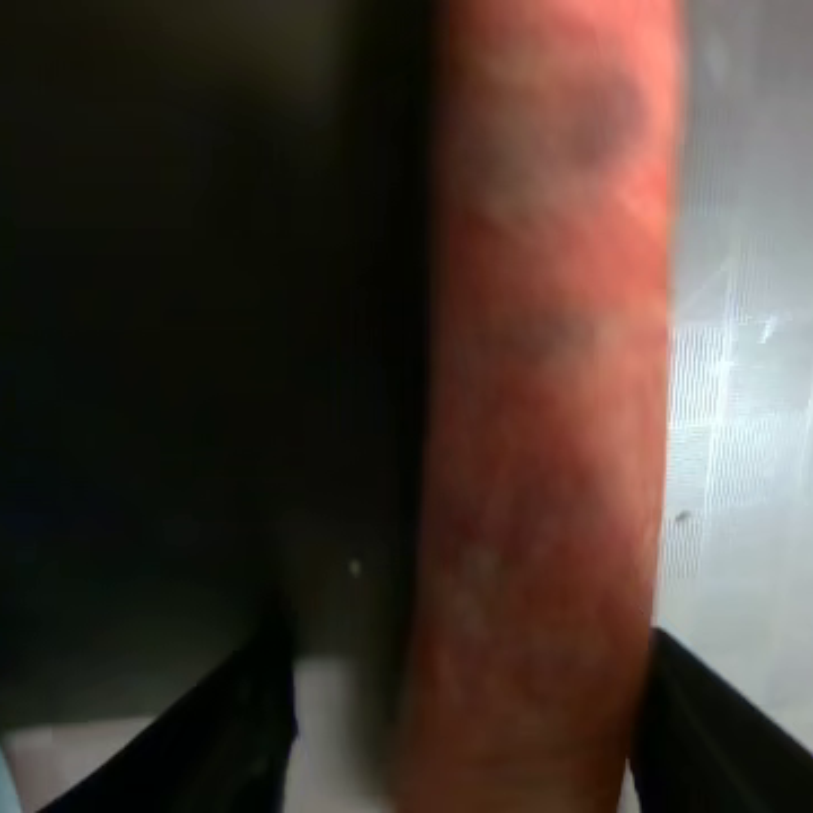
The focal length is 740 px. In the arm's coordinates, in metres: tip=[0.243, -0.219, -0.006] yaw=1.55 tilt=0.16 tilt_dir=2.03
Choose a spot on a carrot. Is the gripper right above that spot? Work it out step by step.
Carrot: at (556, 136)
Spot straight below the gripper: (447, 667)
Error right in the picture ≈ 0.010 m
Error up in the picture ≈ 0.065 m
Picture right, in the arm's axes = (cos(yaw), sin(yaw)) = (cos(1.55), sin(1.55)) = (0.021, 1.000)
Picture up, in the arm's axes = (-sin(yaw), cos(yaw)) = (-1.000, 0.021)
Move = error right × picture right + error up × picture up = 0.010 × (0.021, 1.000) + 0.065 × (-1.000, 0.021) = (-0.065, 0.011) m
Target = tip + move = (0.243, -0.219) + (-0.065, 0.011) = (0.178, -0.208) m
Length of the move = √((-0.065)² + 0.011²) = 0.066 m
Lined up (within 0.02 m)? 0.066 ≥ 0.02, so no
